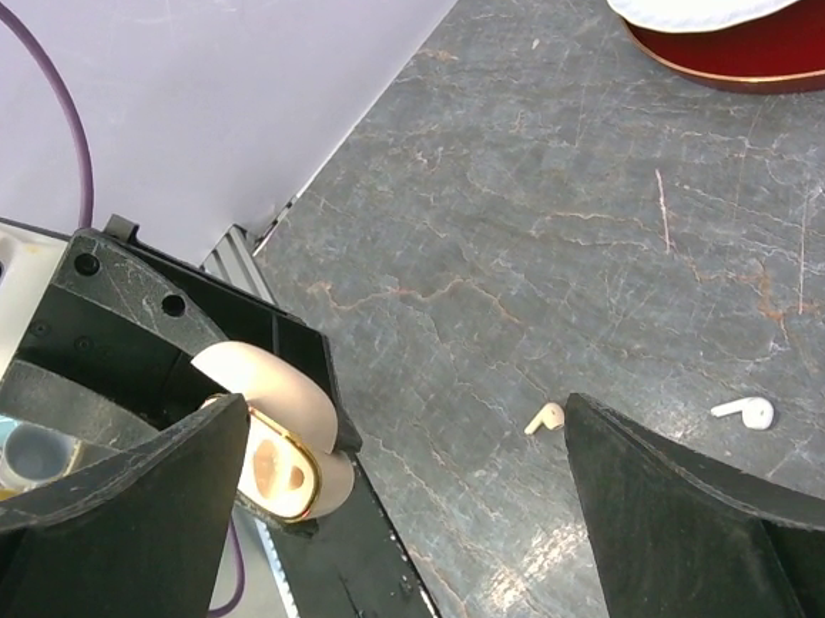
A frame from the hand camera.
Lining my fingers up with the white earbud at pixel (755, 410) takes a sideways move of 194 mm to the right.
The approach-axis offset between the TCP and the white earbud at pixel (755, 410) is 84 mm.
